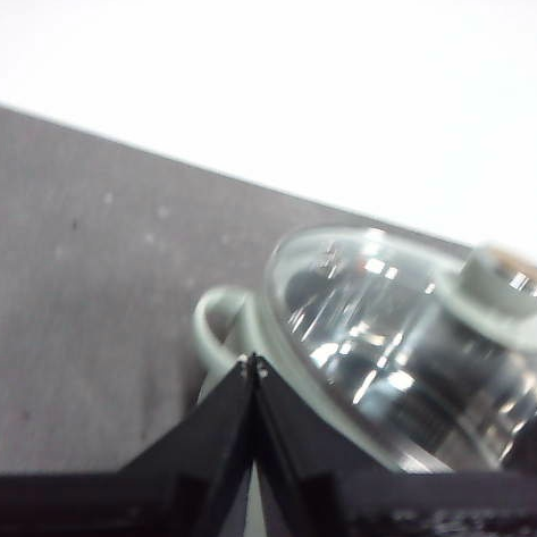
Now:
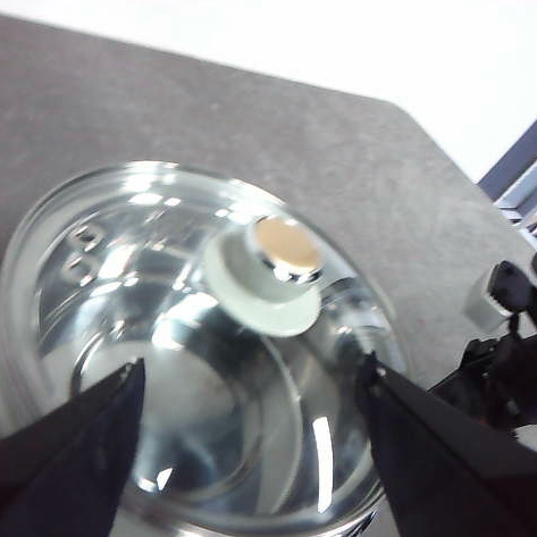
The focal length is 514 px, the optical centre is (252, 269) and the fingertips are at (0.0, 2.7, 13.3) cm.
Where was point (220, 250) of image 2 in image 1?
[452, 278]
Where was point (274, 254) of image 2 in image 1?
[507, 267]
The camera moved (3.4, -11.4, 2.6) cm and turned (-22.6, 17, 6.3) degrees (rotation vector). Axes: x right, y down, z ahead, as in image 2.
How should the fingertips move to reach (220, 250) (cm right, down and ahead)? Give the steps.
Match in image 1: (452, 278)
Lens distortion: small
Without the rotation = (452, 278) rotated by (22.6, -17, -6.3) degrees = (286, 57)
Parallax in y = 57 − 250 = -193 px
Pixels from centre = 57 − 269 = -212 px
Depth = (focal length × move down − pixels from centre × move ahead) / parallax = (514 × (-11.4) − (-212) × 2.6) / (-193) = (-5859.6 − (-551.2)) / (-193) = -5308.4 / (-193) = 27.5 cm
Right of the camera = (x − centre x) × depth / focal length = (220 − 252) × 27.5 / 514 = -1.7 cm
Down from the camera = (y − centre y) × depth / focal length = (250 − 269) × 27.5 / 514 = -1.0 cm
Offset = (right, down, depth) − fingertips = (-1.7, -1.0, 27.5) − (0.0, 2.7, 13.3) = (-1.7, -3.7, 14.2) cm
Would closing now pinch that exact spot? no
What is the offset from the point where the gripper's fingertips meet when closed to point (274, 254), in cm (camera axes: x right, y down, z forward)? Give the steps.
Match in image 1: (507, 267)
Lens distortion: small
Without the rotation = (507, 267) rotated by (22.6, -17, -6.3) degrees = (337, 42)
Parallax in y = 42 − 254 = -212 px
Pixels from centre = 42 − 269 = -227 px
Depth = (focal length × move down − pixels from centre × move ahead) / parallax = (514 × (-11.4) − (-227) × 2.6) / (-212) = (-5859.6 − (-590.2)) / (-212) = -5269.4 / (-212) = 24.9 cm
Right of the camera = (x − centre x) × depth / focal length = (274 − 252) × 24.9 / 514 = 1.1 cm
Down from the camera = (y − centre y) × depth / focal length = (254 − 269) × 24.9 / 514 = -0.7 cm
Offset = (right, down, depth) − fingertips = (1.1, -0.7, 24.9) − (0.0, 2.7, 13.3) = (1.1, -3.4, 11.6) cm
Would closing now pinch that exact spot? no
